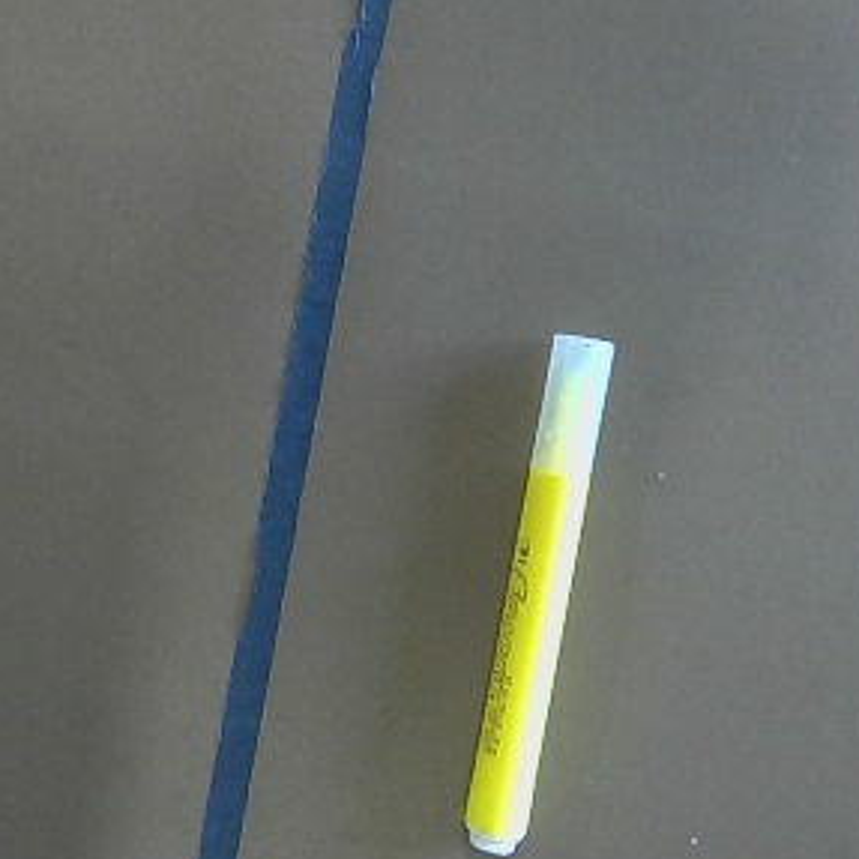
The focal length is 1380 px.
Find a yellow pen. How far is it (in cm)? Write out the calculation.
Location: (582, 360)
Opposite edges: (490, 851), (583, 338)
Apparent size = sqrt((583 - 490)^2 + (851 - 338)^2) = 521 px
Real size: about 13.2 cm
Depth = focal length * real size / apparent size = 1380 * 13.2 / 521 = 35.0 cm
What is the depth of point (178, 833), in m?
0.362
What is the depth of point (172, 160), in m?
0.362
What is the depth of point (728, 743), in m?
0.361
